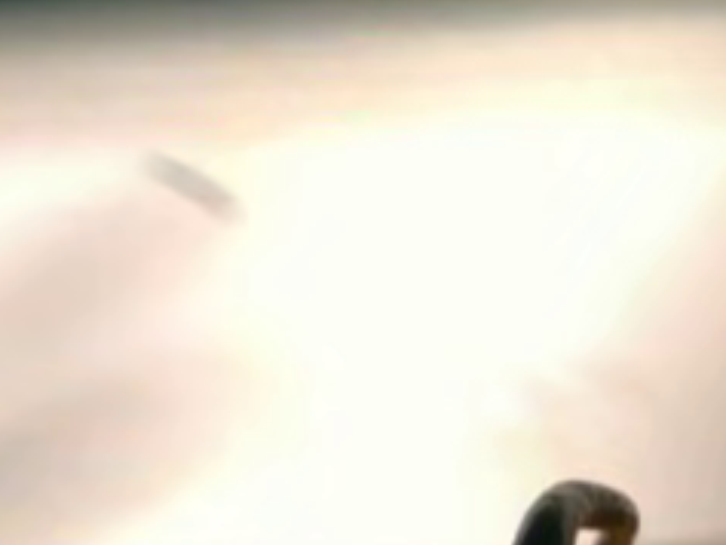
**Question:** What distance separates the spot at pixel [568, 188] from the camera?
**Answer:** roughly 46 cm

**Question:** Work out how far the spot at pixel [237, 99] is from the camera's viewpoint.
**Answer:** roughly 45 cm

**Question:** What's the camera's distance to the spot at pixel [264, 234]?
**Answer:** roughly 49 cm

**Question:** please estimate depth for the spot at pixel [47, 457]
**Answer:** roughly 60 cm

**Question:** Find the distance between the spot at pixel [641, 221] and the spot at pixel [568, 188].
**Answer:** roughly 4 cm

